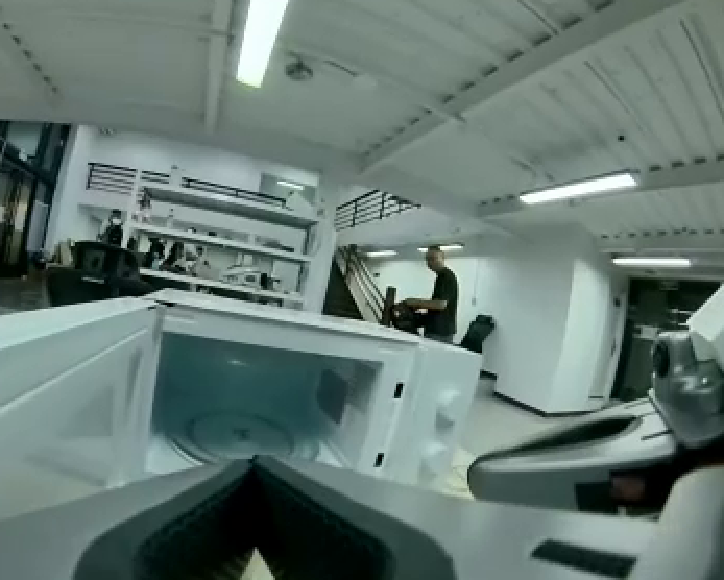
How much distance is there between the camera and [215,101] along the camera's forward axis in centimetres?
252.6

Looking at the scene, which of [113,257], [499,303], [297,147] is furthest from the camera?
[499,303]

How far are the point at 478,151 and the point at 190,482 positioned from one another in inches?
156.31

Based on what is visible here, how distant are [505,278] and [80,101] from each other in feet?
21.705

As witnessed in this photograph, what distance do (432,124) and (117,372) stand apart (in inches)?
129.72

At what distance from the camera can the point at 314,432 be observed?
533 mm

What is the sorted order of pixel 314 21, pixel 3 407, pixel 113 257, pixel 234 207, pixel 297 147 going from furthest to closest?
pixel 297 147 → pixel 234 207 → pixel 314 21 → pixel 113 257 → pixel 3 407

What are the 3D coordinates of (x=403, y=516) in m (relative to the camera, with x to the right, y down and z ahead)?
(0.013, 0.052, 0.067)

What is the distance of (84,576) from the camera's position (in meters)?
0.027

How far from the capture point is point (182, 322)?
11.65 inches

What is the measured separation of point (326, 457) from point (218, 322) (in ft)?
0.951

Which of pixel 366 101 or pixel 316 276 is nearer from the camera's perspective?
pixel 366 101

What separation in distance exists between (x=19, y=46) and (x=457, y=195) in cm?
550.1

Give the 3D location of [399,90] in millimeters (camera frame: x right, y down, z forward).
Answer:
(384, -1601, 2446)

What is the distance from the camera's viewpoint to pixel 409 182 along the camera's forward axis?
172.30 inches

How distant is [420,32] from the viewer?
6.299 ft

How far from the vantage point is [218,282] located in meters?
2.876

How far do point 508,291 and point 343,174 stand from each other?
3.448m

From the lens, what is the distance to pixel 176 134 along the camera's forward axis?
9.487 feet

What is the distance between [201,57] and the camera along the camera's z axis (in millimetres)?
2066

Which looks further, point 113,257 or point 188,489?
point 113,257

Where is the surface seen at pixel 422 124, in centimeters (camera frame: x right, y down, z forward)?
(65.4, -159.7, 303.4)

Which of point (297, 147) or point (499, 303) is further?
point (499, 303)
